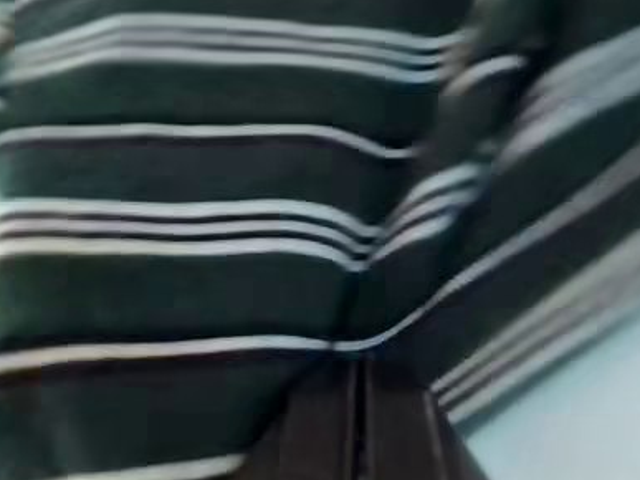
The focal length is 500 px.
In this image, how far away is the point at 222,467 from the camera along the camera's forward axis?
3.03 inches

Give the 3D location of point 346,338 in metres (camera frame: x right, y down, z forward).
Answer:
(0.005, 0.018, 0.092)

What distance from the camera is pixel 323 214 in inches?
3.95

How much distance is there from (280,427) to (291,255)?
3.8 cm

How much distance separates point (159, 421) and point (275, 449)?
0.029 metres

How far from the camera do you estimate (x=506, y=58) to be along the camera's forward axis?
0.346 ft

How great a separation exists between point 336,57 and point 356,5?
1.3 centimetres

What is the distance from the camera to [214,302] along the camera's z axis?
0.093m

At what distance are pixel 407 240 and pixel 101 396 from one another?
0.203 ft

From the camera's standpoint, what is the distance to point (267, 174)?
104 millimetres

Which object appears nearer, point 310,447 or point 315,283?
point 310,447

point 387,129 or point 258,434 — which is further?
point 387,129

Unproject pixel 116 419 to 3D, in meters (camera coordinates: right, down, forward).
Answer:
(-0.034, 0.030, 0.083)

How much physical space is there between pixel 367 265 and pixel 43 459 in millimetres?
66

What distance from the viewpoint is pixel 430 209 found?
98mm

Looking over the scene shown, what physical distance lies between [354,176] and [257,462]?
0.061m

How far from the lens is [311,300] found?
0.308 ft

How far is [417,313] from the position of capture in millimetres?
94

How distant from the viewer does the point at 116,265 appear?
9.7 cm

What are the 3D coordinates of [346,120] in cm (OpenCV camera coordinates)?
(0.6, -2.4, 10.7)
